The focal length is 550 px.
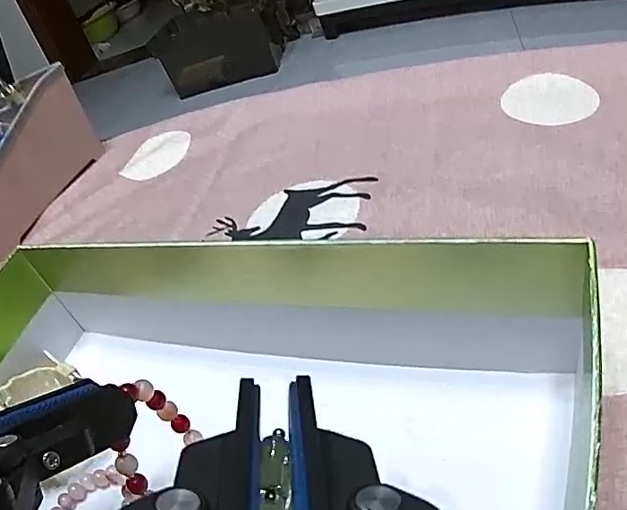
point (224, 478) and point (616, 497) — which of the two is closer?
point (224, 478)

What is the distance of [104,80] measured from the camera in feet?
7.807

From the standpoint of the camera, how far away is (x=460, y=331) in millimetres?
202

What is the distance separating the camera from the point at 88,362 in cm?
29.1

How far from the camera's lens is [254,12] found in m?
1.563

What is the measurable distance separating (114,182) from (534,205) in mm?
340

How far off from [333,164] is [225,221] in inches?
3.22

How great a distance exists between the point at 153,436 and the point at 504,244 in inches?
6.95

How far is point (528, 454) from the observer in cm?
18.4

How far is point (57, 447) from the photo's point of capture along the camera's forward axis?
131mm

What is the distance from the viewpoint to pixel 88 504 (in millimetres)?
219

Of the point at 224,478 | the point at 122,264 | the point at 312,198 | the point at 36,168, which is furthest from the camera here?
the point at 36,168

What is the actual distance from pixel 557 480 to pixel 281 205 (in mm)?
239

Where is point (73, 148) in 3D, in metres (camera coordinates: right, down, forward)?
(-0.228, -0.103, 0.484)

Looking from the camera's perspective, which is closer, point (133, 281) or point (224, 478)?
point (224, 478)

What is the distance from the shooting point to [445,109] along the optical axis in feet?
1.242

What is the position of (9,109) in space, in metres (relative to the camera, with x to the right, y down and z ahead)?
(-0.280, -0.136, 0.442)

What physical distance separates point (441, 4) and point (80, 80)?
1849 millimetres

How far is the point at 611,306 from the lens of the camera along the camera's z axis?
0.220 metres

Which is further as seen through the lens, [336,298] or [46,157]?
[46,157]

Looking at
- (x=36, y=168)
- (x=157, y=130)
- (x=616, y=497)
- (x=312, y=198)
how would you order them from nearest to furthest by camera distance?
1. (x=616, y=497)
2. (x=312, y=198)
3. (x=36, y=168)
4. (x=157, y=130)

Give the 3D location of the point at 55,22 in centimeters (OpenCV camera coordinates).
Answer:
(-126.4, -116.0, 235.0)

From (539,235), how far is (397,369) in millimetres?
105
